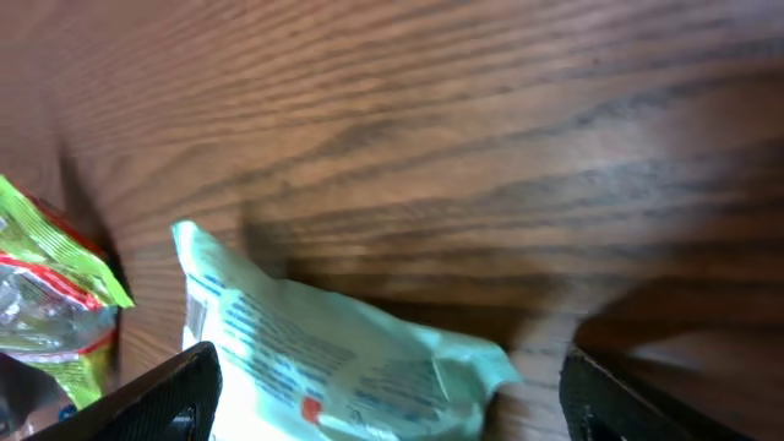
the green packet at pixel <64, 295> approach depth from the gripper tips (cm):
14.1
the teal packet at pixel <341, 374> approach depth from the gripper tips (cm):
1.3
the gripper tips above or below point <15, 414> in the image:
above
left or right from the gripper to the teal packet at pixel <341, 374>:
left
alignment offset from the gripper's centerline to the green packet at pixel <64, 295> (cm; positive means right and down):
-21.4, 8.2
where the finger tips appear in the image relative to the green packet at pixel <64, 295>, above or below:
below
